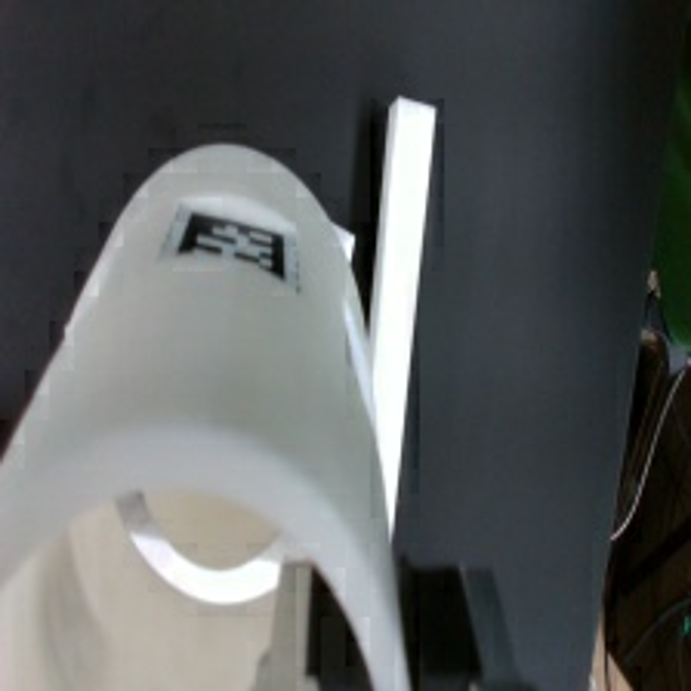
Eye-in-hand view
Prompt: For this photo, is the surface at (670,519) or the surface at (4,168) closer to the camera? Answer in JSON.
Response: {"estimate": "surface at (4,168)"}

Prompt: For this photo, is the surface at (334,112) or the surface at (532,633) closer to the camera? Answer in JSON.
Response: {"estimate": "surface at (334,112)"}

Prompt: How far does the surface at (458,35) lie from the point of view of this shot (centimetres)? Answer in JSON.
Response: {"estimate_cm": 28.4}

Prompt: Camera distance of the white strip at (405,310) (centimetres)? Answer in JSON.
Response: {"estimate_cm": 26.4}

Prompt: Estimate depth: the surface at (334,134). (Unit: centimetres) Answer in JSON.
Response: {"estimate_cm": 28.3}

